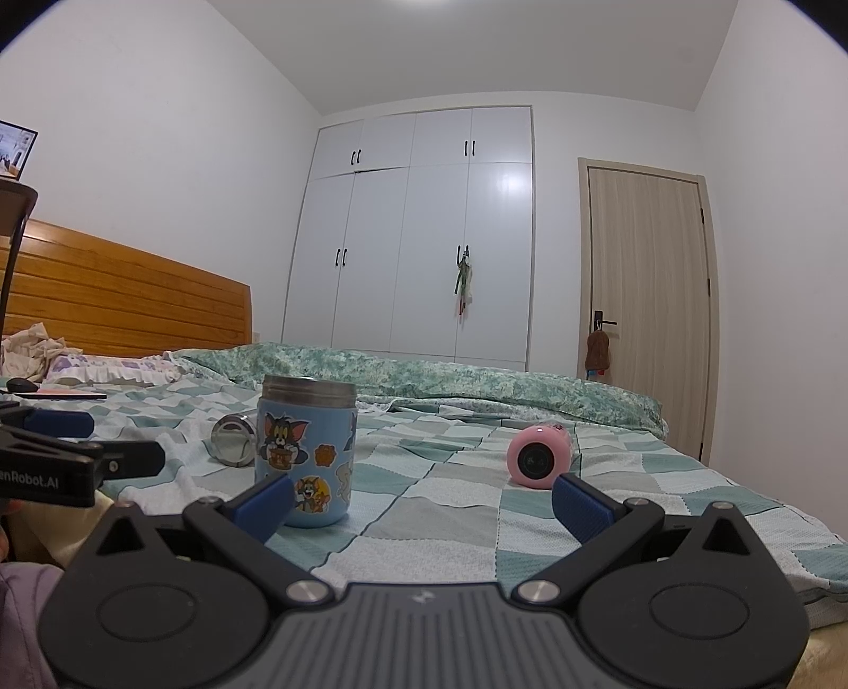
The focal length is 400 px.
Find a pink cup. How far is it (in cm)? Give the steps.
Pixel: (540, 450)
Edge pixels: (506, 456), (571, 456)
Apparent span = 571 - 506 = 65 px
True span ≈ 7.7 cm
Distance = focal length × true span / apparent span = 400 × 7.7 / 65 = 47.4 cm
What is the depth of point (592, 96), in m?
2.066
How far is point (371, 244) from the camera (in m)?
2.492
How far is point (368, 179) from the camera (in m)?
2.513
